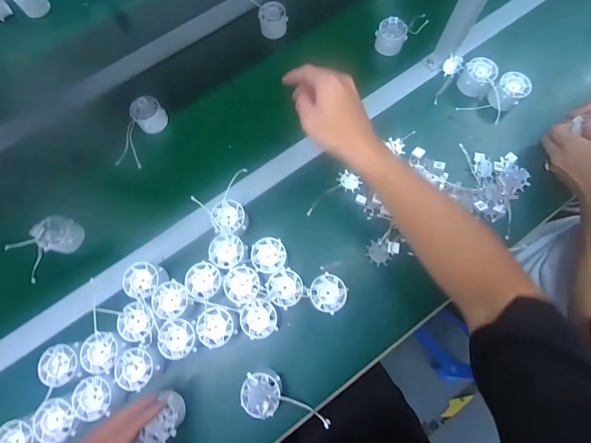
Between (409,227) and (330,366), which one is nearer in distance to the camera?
(409,227)

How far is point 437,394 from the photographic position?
101.5cm

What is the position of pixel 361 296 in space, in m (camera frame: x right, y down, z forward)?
(0.097, 0.111, 0.445)

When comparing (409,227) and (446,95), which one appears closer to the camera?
(409,227)

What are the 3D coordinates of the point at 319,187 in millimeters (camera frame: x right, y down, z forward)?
(38, -54, 477)

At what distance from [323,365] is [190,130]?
18.43 inches

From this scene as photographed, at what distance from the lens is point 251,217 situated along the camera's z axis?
1.555 ft

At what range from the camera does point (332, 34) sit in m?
0.56

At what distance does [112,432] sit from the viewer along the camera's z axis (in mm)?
305

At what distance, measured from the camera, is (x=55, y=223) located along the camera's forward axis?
1.478 ft

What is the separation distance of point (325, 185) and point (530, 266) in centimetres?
41.1

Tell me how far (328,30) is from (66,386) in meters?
0.70

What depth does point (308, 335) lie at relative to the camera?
0.45m

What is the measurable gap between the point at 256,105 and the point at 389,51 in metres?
0.26

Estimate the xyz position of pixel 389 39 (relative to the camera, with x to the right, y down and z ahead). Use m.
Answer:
(0.167, -0.322, 0.533)

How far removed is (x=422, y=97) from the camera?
51.1 centimetres

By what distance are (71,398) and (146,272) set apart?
174mm

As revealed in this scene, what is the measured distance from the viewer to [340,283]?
0.42 metres

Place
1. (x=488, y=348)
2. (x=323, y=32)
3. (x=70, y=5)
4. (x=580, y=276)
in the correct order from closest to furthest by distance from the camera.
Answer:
1. (x=488, y=348)
2. (x=580, y=276)
3. (x=323, y=32)
4. (x=70, y=5)

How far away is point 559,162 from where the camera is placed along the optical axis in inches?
17.71

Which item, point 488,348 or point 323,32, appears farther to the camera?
point 323,32

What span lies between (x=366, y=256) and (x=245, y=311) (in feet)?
0.63

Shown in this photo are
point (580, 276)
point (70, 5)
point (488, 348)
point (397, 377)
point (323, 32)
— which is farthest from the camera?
point (397, 377)
